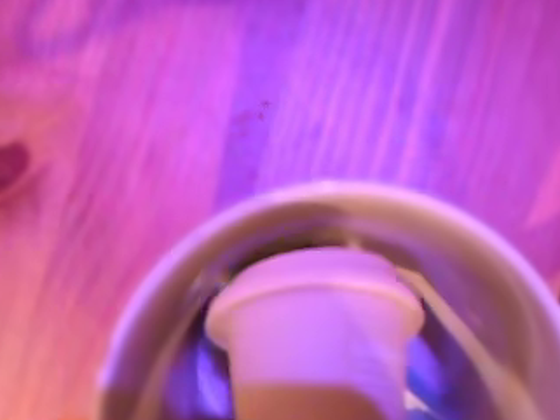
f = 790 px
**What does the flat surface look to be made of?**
It looks to be made of wood.

**What depth does the camera see the coffee cup seen at (522, 370) at? In cm, please. Just the number.**
14

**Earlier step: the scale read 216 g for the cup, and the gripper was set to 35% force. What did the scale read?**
216 g

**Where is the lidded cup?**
The lidded cup is inside the round, open container.

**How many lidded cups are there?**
One

